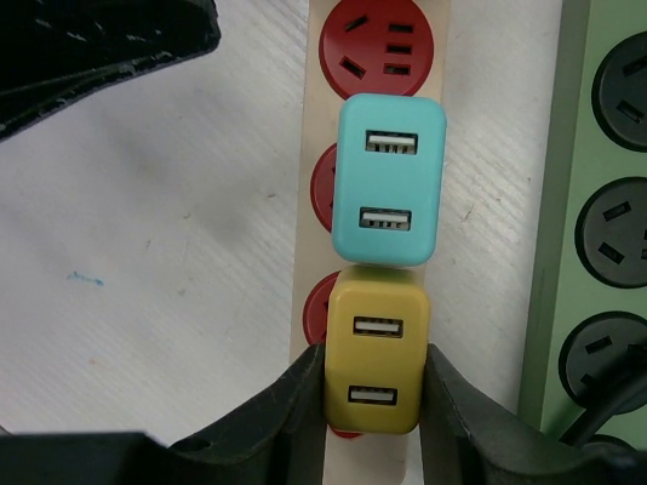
If this photo were flipped top to bottom, would the teal plug at [390, 136] appear to the right or left of the green socket strip?
[A] right
[B] left
=> B
Would shoving the green socket strip rightward bring it closer to the middle of the picture?
[A] no
[B] yes
=> A
